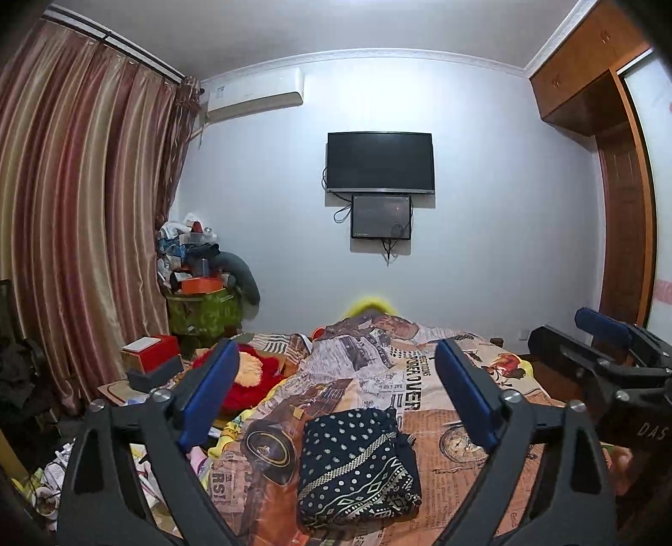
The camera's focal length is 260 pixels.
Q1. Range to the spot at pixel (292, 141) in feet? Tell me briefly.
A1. Roughly 5.8 feet from the viewpoint.

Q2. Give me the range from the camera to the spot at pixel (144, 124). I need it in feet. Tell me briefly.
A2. I'd estimate 4.4 feet.

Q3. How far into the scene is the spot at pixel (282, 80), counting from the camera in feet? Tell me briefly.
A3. It's about 5.1 feet away.

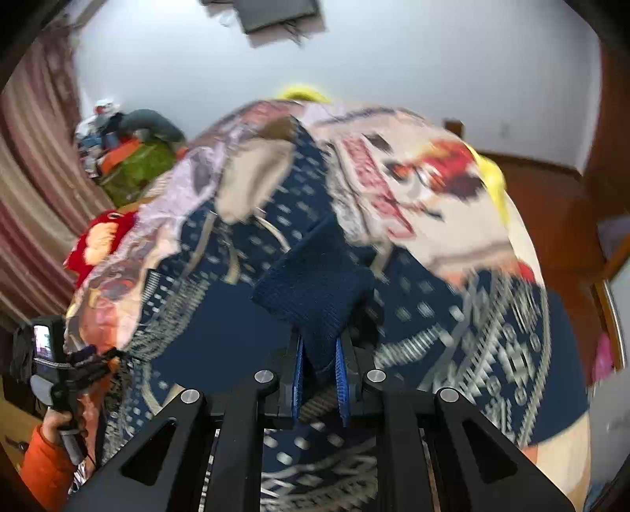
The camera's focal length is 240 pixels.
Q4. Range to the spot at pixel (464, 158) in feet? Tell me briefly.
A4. Roughly 1.0 feet from the viewpoint.

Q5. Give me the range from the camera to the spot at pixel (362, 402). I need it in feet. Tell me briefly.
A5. I'd estimate 0.2 feet.

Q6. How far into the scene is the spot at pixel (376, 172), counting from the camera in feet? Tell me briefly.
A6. It's about 1.1 feet away.

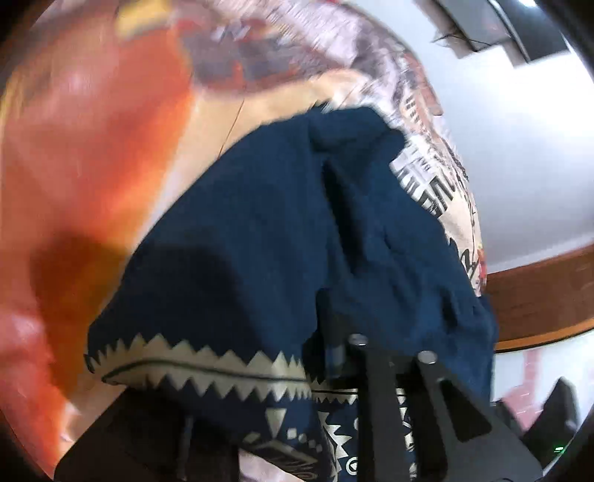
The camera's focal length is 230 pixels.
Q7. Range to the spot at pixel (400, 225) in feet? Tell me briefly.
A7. Roughly 0.5 feet from the viewpoint.

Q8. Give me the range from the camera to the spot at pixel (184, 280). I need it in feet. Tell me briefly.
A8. I'd estimate 0.2 feet.

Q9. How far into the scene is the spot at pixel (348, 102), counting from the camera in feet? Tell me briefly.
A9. It's about 0.7 feet away.

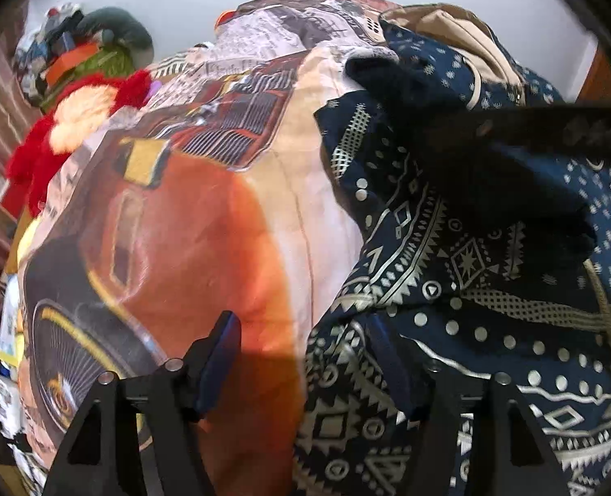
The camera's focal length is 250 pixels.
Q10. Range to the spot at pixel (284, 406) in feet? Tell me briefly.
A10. Roughly 0.4 feet from the viewpoint.

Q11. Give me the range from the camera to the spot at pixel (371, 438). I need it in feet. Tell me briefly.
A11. I'd estimate 0.3 feet.

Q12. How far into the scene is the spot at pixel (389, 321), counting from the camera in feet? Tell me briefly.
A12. It's about 0.3 feet away.

